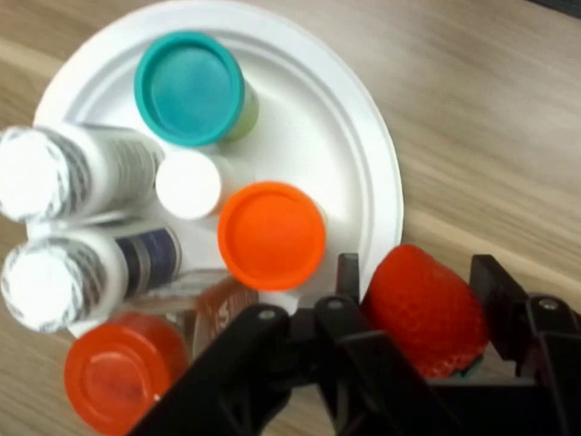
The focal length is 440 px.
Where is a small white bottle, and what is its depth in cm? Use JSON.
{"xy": [188, 184], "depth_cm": 20.5}
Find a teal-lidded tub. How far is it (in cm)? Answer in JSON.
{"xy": [188, 88], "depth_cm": 20.5}
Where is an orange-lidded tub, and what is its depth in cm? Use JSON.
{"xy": [272, 235], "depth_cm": 20.7}
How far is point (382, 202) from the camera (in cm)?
23.3
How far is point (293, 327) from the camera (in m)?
0.121
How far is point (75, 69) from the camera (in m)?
0.243
